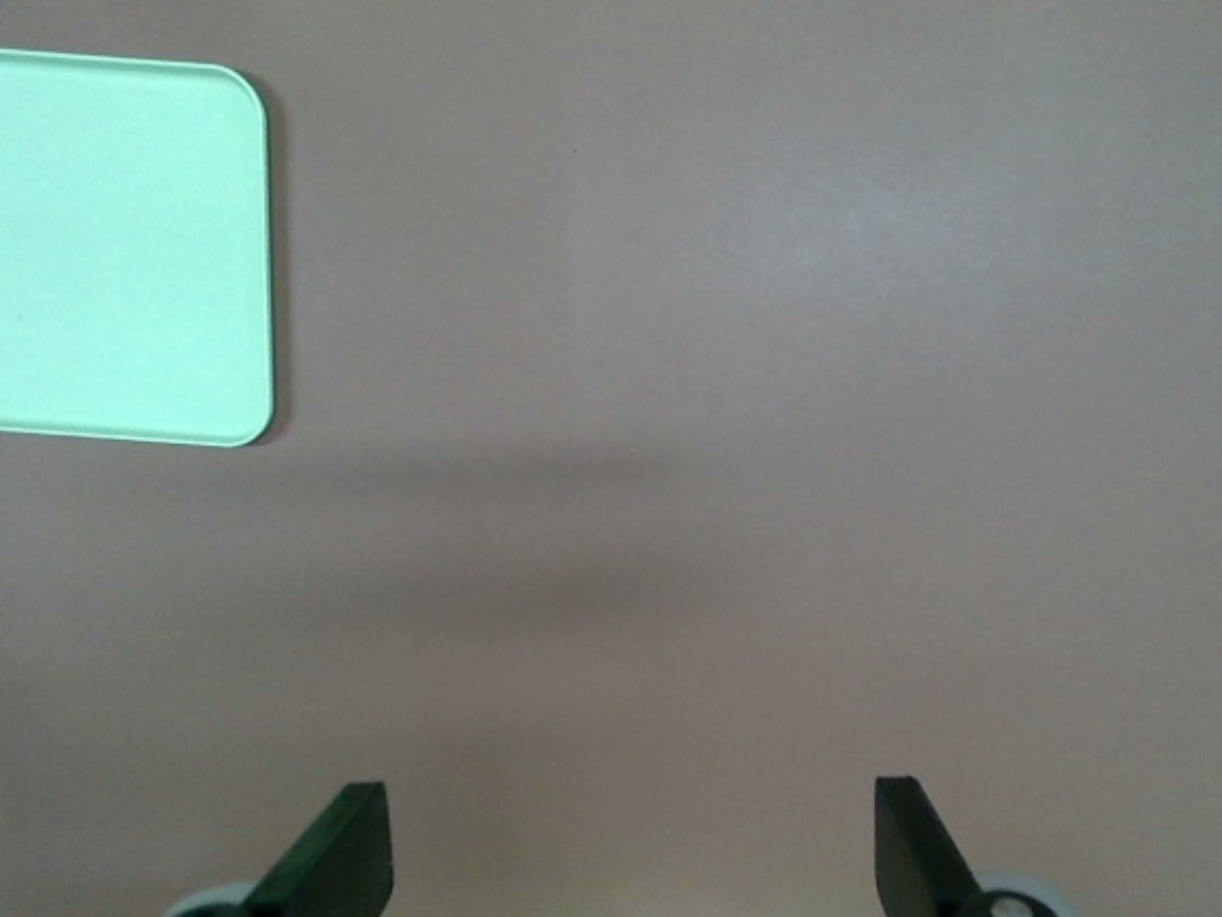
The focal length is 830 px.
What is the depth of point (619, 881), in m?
0.687
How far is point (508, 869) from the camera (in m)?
0.688
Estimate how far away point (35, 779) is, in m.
0.686
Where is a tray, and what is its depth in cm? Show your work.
Location: (135, 186)
Opposite edges: (136, 60), (136, 438)
Size in the image = 438 - 60 = 378 px
True size: about 26.7 cm
Distance = focal length * true size / size in the image = 830 * 26.7 / 378 = 58.6 cm
